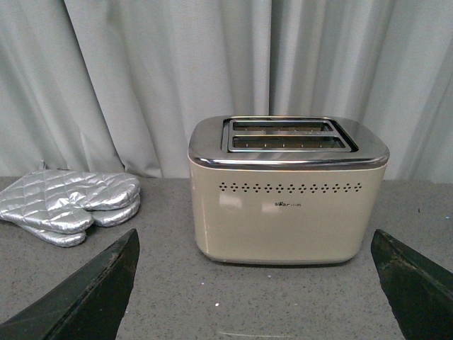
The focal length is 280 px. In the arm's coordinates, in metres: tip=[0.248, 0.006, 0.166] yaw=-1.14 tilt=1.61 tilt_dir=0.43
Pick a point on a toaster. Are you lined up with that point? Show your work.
Toaster: at (285, 187)
Where the gripper would land, going straight down: below the image
Offset right in the image ≈ 0.058 m
Offset up in the image ≈ 0.207 m
Image right, in the arm's axes = (cos(yaw), sin(yaw)) = (cos(-1.14), sin(-1.14)) = (0.418, -0.909)
Image up, in the arm's axes = (-sin(yaw), cos(yaw)) = (0.909, 0.418)
Move = offset right × image right + offset up × image up = 0.058 × (0.418, -0.909) + 0.207 × (0.909, 0.418) = (0.212, 0.034) m
Target = tip + move = (0.248, 0.006) + (0.212, 0.034) = (0.460, 0.040) m
Distance to move = √(0.212² + 0.034²) = 0.215 m
Lined up (within 0.02 m)? 0.215 ≥ 0.02, so no
